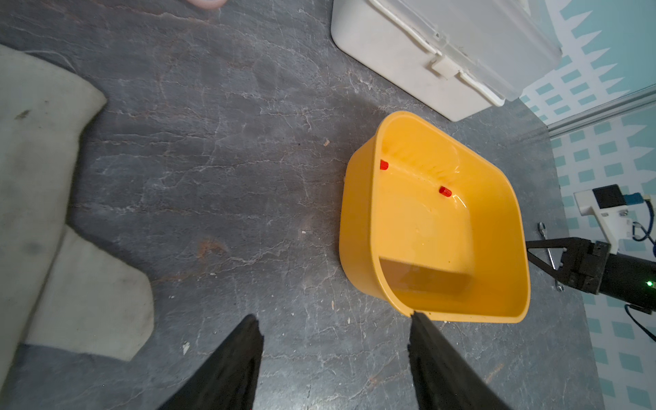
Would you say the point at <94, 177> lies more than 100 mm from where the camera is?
yes
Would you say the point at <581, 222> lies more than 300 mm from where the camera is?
yes
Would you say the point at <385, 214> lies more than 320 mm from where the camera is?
no
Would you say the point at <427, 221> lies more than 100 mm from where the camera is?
yes
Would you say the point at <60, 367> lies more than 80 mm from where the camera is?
yes
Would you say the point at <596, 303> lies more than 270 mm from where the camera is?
yes
